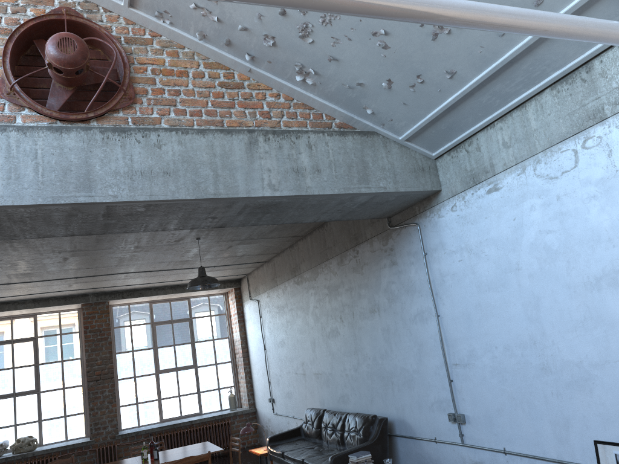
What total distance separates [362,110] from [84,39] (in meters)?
2.61

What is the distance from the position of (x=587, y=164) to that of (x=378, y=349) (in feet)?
12.8

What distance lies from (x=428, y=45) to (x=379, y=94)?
821mm

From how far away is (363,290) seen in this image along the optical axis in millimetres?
7441

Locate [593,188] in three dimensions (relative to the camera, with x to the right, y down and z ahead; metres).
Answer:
(2.14, -0.33, 4.05)

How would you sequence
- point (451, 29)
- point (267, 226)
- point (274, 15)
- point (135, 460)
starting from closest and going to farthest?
1. point (451, 29)
2. point (274, 15)
3. point (135, 460)
4. point (267, 226)

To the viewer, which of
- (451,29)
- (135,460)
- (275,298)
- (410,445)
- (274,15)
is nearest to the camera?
(451,29)

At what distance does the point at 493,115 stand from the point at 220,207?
2.65m

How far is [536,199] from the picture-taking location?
455 centimetres

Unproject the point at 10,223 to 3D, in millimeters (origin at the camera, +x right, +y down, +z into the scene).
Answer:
(-2547, -70, 4567)

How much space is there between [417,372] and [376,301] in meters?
1.14

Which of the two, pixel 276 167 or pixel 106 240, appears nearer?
pixel 276 167

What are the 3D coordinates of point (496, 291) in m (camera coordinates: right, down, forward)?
(1.76, 0.56, 5.05)

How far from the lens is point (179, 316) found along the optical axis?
13299mm

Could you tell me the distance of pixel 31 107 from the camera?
14.5 feet

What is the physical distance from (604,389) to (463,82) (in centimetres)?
270

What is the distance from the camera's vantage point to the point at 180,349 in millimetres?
13104

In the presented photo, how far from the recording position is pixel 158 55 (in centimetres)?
500

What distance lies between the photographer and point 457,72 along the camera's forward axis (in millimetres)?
4509

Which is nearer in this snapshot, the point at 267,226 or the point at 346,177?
the point at 346,177

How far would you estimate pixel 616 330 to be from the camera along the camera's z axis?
3941 millimetres

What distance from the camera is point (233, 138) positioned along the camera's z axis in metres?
4.96

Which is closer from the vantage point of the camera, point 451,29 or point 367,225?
point 451,29
